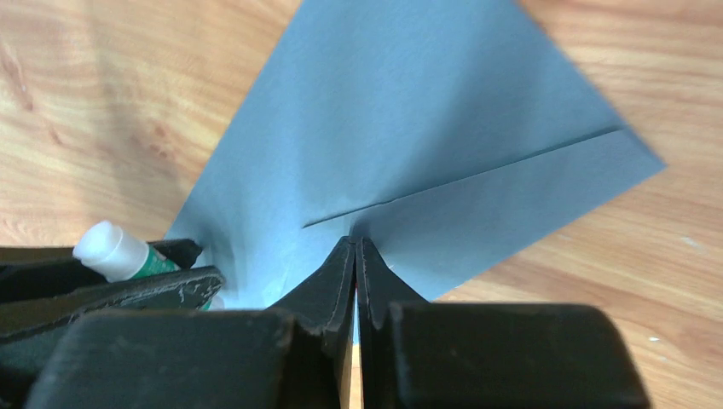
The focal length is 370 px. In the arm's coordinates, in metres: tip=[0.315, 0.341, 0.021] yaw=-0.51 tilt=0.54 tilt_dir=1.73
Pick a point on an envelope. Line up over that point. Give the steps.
Envelope: at (425, 135)
Where the gripper would land: (348, 239)
Offset right in the picture ≈ 0.030 m
Offset up in the picture ≈ 0.048 m
Picture right, in the arm's axes = (cos(yaw), sin(yaw)) = (cos(-0.51), sin(-0.51)) = (0.873, -0.488)
Picture up, in the arm's axes = (-sin(yaw), cos(yaw)) = (0.488, 0.873)
Move = offset right × picture right + offset up × picture up = 0.030 × (0.873, -0.488) + 0.048 × (0.488, 0.873) = (0.050, 0.027) m
Target = tip + move = (0.315, 0.341) + (0.050, 0.027) = (0.365, 0.368) m
Length of the move = √(0.050² + 0.027²) = 0.057 m
Lined up before the move (within 0.02 m)? 0.057 ≥ 0.02, so no
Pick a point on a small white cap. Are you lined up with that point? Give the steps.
Small white cap: at (109, 250)
Where the gripper would land: (348, 239)
Offset right in the picture ≈ -0.077 m
Offset up in the picture ≈ 0.006 m (as if seen from straight overhead; perspective puts the point's pixel below the landing spot)
Picture right, in the arm's axes = (cos(yaw), sin(yaw)) = (cos(-0.51), sin(-0.51)) = (0.873, -0.488)
Picture up, in the arm's axes = (-sin(yaw), cos(yaw)) = (0.488, 0.873)
Move = offset right × picture right + offset up × picture up = -0.077 × (0.873, -0.488) + 0.006 × (0.488, 0.873) = (-0.064, 0.043) m
Target = tip + move = (0.315, 0.341) + (-0.064, 0.043) = (0.251, 0.384) m
Length of the move = √((-0.064)² + 0.043²) = 0.077 m
Lined up (within 0.02 m)? 0.077 ≥ 0.02, so no
